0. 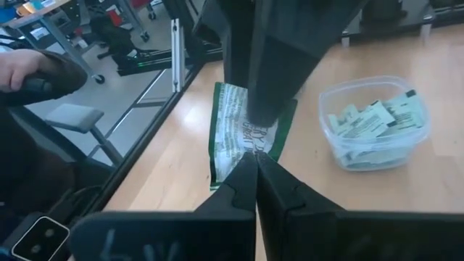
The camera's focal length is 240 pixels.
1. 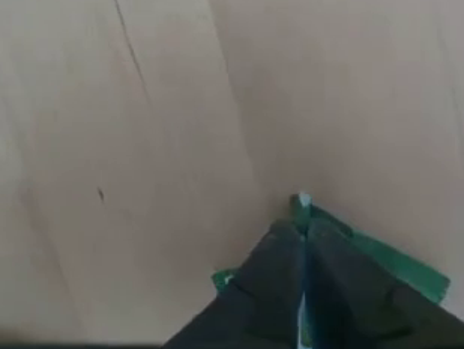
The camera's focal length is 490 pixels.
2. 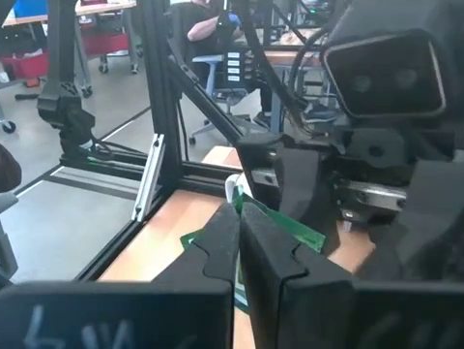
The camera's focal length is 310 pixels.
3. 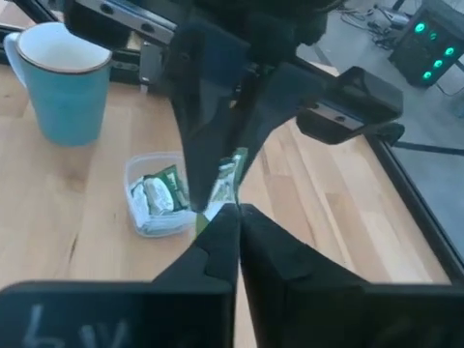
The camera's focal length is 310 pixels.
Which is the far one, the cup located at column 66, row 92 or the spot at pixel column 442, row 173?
The spot at pixel column 442, row 173
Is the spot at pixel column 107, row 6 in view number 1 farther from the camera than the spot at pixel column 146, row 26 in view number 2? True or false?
False
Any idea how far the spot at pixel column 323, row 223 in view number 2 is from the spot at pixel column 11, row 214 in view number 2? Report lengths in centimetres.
245.0 centimeters
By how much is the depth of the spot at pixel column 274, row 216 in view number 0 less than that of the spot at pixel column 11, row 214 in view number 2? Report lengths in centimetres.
196.0 centimeters
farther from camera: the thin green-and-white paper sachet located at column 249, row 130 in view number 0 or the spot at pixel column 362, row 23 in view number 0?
The spot at pixel column 362, row 23 in view number 0
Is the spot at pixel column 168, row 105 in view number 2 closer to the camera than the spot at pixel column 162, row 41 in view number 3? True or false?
False
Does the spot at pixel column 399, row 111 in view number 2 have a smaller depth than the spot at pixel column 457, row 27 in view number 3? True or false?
True
